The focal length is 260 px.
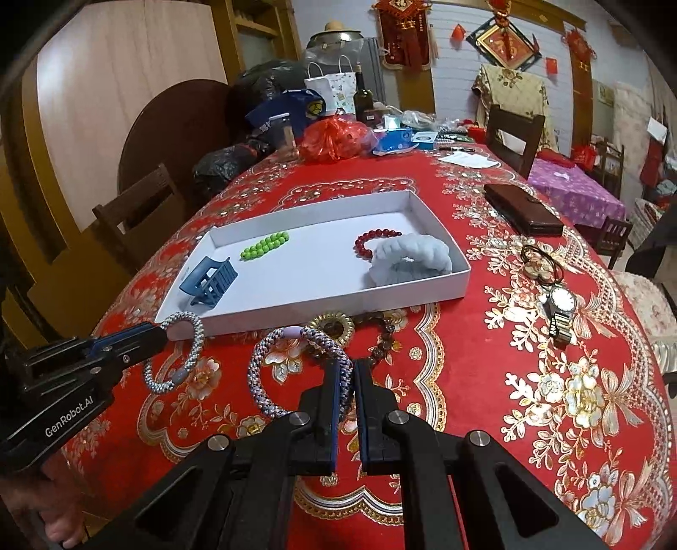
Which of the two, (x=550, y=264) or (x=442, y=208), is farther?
(x=442, y=208)

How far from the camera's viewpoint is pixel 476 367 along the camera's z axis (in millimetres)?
184

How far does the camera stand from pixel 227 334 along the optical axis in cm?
25.6

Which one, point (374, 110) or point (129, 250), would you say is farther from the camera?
point (374, 110)

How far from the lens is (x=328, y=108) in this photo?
89.0 cm

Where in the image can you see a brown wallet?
(522, 210)

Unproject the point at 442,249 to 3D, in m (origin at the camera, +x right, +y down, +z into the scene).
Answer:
(0.094, -0.047, 0.227)

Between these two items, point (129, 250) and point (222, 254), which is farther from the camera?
point (129, 250)

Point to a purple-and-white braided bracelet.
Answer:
(262, 372)

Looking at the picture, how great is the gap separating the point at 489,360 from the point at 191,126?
149.6 centimetres

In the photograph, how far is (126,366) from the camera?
0.112 m

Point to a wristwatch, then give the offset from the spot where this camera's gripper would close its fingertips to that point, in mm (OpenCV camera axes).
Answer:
(560, 307), offset (216, -30, 61)

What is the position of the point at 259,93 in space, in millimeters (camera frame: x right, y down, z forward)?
(-414, -1054, 967)

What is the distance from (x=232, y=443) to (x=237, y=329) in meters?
0.196

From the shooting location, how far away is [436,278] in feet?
0.710

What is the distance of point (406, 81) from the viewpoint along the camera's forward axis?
6.066 feet

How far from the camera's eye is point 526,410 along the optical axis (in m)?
0.147

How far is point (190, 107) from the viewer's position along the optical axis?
2.952ft

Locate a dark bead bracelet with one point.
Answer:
[382,339]

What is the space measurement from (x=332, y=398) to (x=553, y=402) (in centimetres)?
18.3

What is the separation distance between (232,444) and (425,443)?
0.058 meters

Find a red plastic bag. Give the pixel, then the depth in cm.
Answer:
[334,140], 66.1 cm

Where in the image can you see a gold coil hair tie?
(332, 326)
